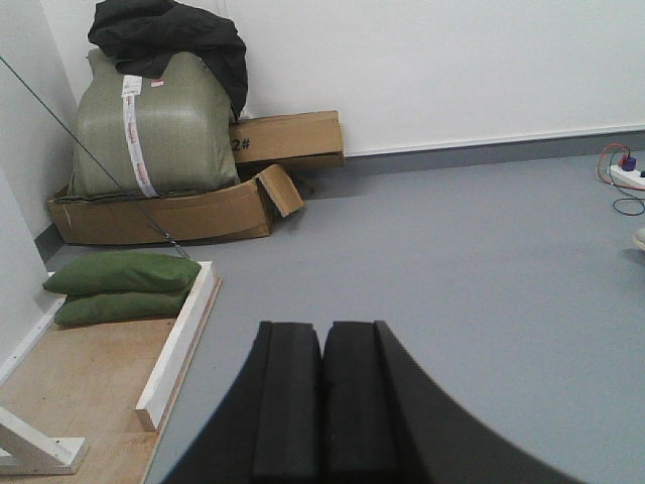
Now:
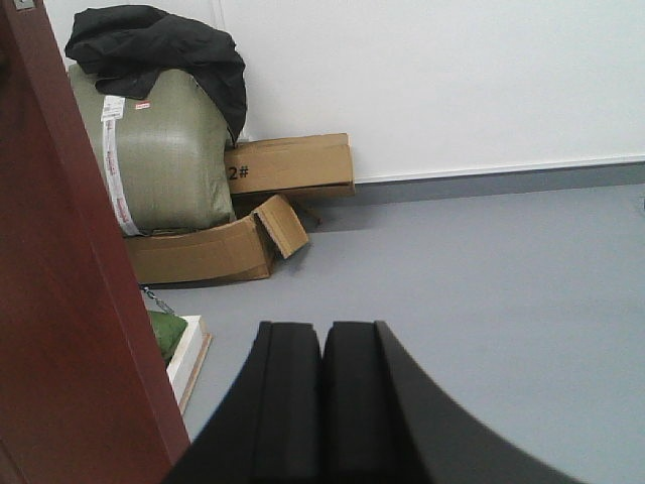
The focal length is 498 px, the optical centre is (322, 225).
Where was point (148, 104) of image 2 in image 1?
[162, 82]
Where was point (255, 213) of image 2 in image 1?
[257, 177]
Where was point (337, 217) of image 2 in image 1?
[328, 186]
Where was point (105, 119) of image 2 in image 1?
[125, 95]
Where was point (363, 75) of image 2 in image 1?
[351, 57]
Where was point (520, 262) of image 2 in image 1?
[487, 218]
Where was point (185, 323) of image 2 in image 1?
[200, 266]
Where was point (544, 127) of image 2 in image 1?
[512, 104]
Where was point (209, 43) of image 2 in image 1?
[214, 29]
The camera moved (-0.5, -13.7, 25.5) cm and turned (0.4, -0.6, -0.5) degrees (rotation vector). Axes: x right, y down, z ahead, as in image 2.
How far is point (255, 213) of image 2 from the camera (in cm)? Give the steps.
In image 1: (257, 177)
Lens distortion: small
Corrected for the turn = (257, 177) rotated by (-0.4, 0.6, 0.5) degrees = (263, 180)
Shift in y = 180 − 213 = -33 px
Pixels from centre = 180 − 225 = -45 px
Depth = (focal length × move down − pixels from centre × move ahead) ÷ shift = (498 × (-13.7) − (-45) × 25.5) ÷ (-33) = (-6822.6 − (-1147.5)) ÷ (-33) = -5675.1 ÷ (-33) = 172.0 cm
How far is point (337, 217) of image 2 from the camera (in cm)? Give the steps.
In image 1: (328, 186)
Lens distortion: small
Corrected for the turn = (328, 186) rotated by (-0.4, 0.6, 0.5) degrees = (334, 190)
Shift in y = 190 − 217 = -27 px
Pixels from centre = 190 − 225 = -35 px
Depth = (focal length × move down − pixels from centre × move ahead) ÷ shift = (498 × (-13.7) − (-35) × 25.5) ÷ (-27) = (-6822.6 − (-892.5)) ÷ (-27) = -5930.1 ÷ (-27) = 219.6 cm
